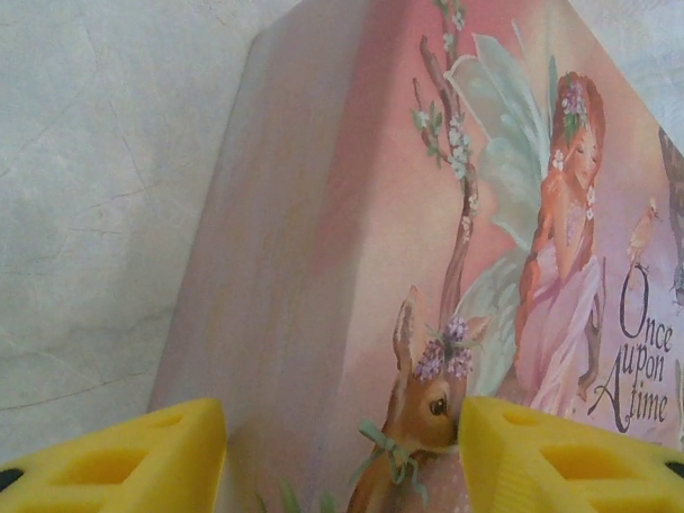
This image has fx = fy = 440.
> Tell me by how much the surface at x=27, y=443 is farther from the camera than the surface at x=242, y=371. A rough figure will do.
Roughly 2 cm.
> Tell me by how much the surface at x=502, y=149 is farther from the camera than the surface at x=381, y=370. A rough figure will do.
Roughly 2 cm.
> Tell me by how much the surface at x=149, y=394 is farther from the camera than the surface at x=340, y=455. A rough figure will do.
Roughly 6 cm.
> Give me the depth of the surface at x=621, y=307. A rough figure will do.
Its depth is about 14 cm.
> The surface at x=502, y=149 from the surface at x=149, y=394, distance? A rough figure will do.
Best guess: 12 cm.
